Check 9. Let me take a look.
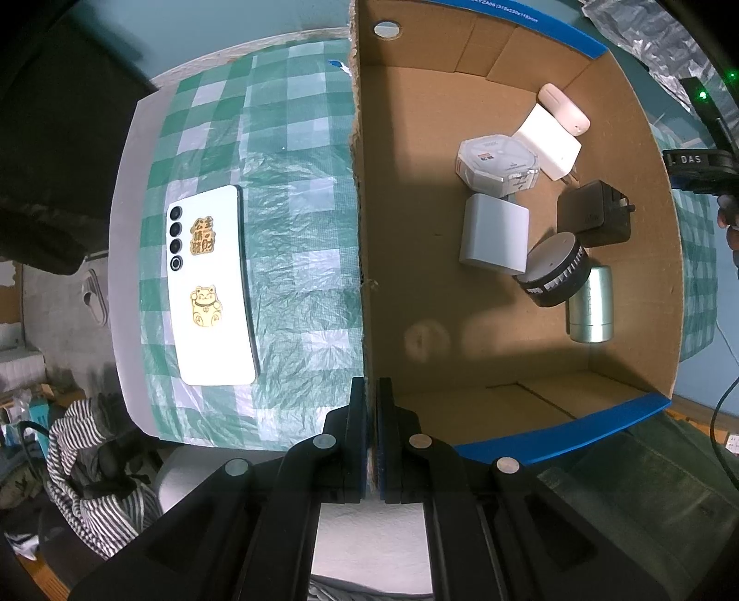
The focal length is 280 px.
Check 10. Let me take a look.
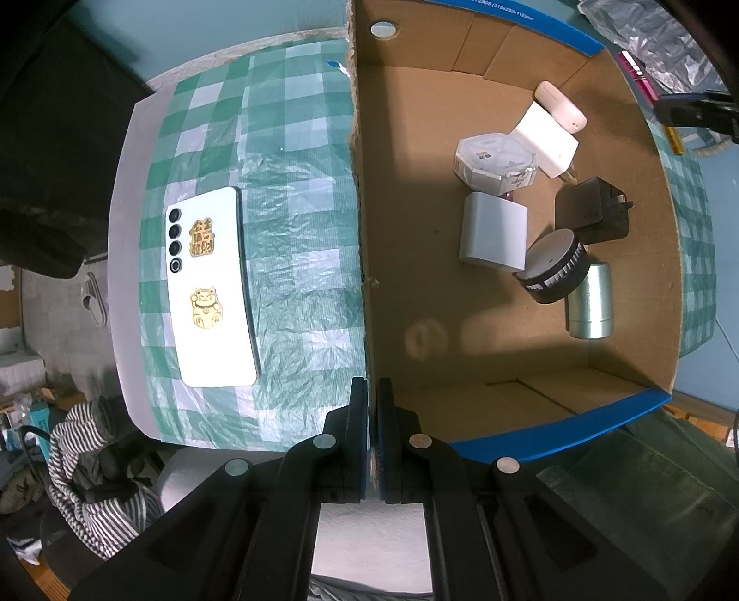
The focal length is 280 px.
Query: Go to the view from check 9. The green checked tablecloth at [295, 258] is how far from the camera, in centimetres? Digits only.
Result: 20.3
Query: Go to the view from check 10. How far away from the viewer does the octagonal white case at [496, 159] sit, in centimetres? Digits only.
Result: 16.9
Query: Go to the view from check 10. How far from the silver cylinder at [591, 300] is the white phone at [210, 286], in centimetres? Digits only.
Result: 30.6
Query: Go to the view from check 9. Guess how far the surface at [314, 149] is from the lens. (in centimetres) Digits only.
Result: 19.8
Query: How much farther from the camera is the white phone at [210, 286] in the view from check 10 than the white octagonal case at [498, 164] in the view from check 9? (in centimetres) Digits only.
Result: 3.0
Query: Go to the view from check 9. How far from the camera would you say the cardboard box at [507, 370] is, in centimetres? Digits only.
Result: 20.9
